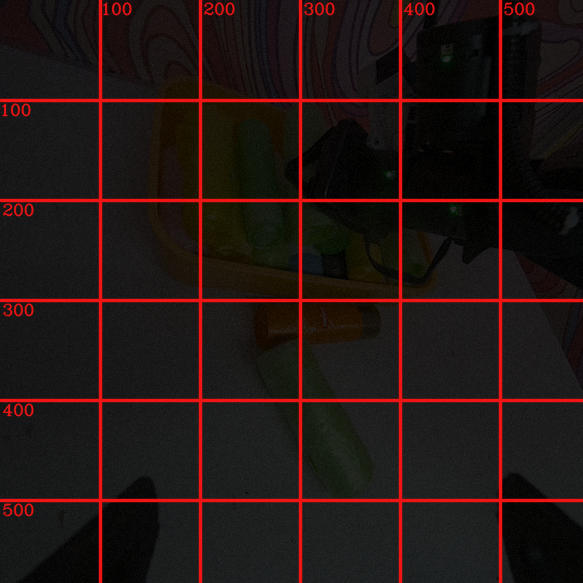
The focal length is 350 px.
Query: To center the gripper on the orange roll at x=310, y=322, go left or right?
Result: left
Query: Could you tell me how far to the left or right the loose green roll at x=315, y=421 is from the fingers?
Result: 0.8 cm to the left
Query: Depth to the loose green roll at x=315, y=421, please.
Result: 31.6 cm
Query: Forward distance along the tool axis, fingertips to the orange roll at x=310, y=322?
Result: 25.6 cm
